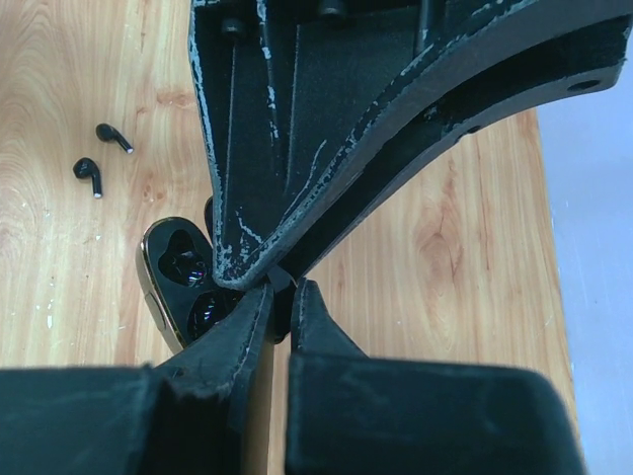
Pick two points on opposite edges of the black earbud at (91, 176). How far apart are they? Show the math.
Actual size ≈ 2.5 cm
Edge pixels: (77, 161), (100, 186)
Size in the image = √((100 - 77)² + (186 - 161)²) = 34 px
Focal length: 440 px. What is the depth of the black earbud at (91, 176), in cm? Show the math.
Distance = focal length × actual size / size in the image = 440 × 2.5 / 34 = 32.4 cm
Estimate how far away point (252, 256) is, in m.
0.12
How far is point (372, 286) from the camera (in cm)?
40.3
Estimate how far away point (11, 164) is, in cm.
33.2
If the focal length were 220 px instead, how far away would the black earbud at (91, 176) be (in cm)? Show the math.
Distance = focal length × actual size / size in the image = 220 × 2.5 / 34 = 16.2 cm
